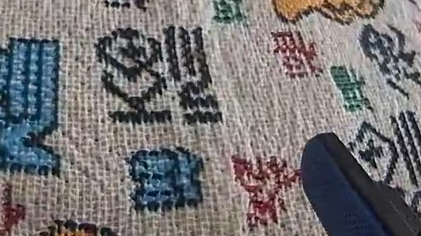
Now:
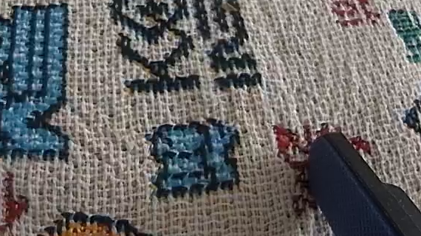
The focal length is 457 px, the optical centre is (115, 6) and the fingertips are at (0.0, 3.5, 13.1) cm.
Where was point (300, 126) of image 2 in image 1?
[253, 157]
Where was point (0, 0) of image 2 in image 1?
out of view
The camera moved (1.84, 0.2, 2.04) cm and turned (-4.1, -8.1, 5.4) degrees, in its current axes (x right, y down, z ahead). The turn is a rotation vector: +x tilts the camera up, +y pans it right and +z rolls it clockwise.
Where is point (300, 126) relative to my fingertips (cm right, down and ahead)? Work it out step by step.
Same point in image 1: (253, 157)
Lens distortion: large, but it mostly cancels out here
Corrected for the turn = (253, 157) rotated by (4.1, 8.1, -5.4) degrees = (336, 112)
Disparity in x = 336 - 300 = 36 px
Pixels from centre = 336 - 115 = 221 px
Depth = (focal length × move right - pixels from centre × move ahead) / disparity = (457 × 1.84 - 221 × 2.04) / 36 = (840.88 - 450.84) / 36 = 390.04 / 36 = 10.8 cm
Right of the camera ≈ 4.8 cm
Down from the camera ≈ 3.1 cm
From the fingertips = (right, down, depth) - fingertips = (4.8, 3.1, 10.8) - (0.0, 3.5, 13.1) = (4.8, -0.4, -2.3) cm
Between the fingers? maybe
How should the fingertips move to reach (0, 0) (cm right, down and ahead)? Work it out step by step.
Same point in image 1: out of view, so can't triangulate
Depth ≈ 14.2 cm
Right of the camera = (x - centre x) × depth / focal length = (0 - 115) × 14.2 / 457 = -3.6 cm
Down from the camera = (y - centre y) × depth / focal length = (0 - 6) × 14.2 / 457 = -0.2 cm
From the fingertips = (right, down, depth) - fingertips = (-3.6, -0.2, 14.2) - (0.0, 3.5, 13.1) = (-3.6, -3.7, 1.1) cm
Between the fingers? no
